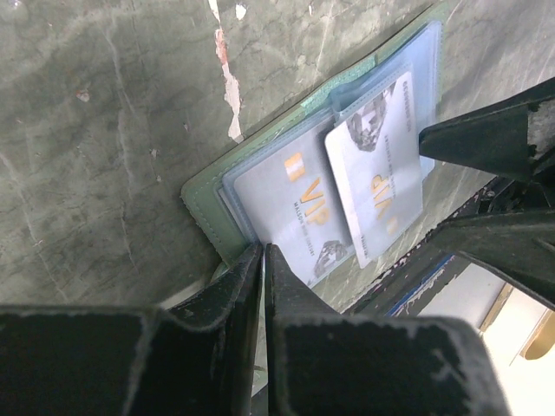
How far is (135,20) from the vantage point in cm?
8.9

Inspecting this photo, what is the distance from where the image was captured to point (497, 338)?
80.8cm

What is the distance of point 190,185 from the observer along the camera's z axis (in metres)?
0.12

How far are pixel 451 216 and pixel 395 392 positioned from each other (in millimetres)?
324

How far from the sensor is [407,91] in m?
0.15

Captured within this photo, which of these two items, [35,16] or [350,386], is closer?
[350,386]

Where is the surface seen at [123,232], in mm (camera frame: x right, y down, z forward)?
(-51, 7, 112)

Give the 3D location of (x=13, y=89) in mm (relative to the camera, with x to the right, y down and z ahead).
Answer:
(-62, -28, 79)

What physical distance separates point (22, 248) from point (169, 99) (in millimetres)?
60

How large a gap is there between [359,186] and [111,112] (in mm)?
109

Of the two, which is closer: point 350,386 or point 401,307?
point 350,386

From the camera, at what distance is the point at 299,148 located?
0.448 feet

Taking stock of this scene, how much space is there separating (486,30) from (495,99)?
0.07 m

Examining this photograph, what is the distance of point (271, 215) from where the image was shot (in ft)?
0.47

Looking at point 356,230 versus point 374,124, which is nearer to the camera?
point 374,124

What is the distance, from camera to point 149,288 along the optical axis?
129mm

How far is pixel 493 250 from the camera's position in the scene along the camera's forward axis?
13.1 cm
